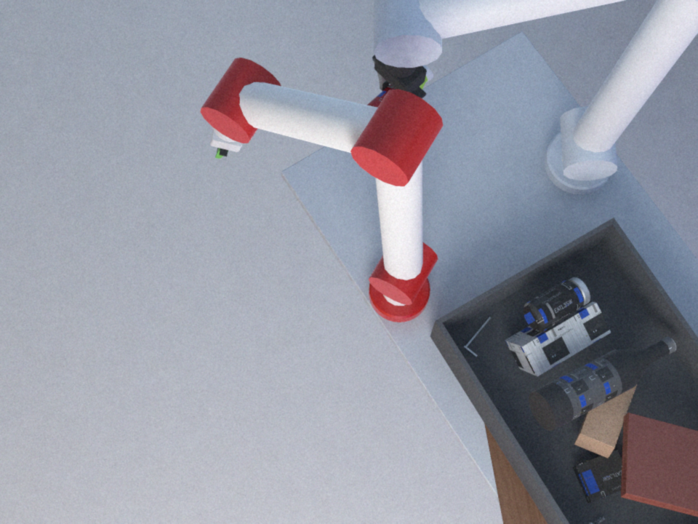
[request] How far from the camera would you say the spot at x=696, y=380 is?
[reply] About 6.9 feet.
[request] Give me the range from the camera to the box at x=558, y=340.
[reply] About 6.7 feet.
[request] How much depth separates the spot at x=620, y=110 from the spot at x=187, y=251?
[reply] About 3.7 feet.
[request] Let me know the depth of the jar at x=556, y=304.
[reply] About 6.6 feet.
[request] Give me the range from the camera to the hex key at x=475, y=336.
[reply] About 7.0 feet.
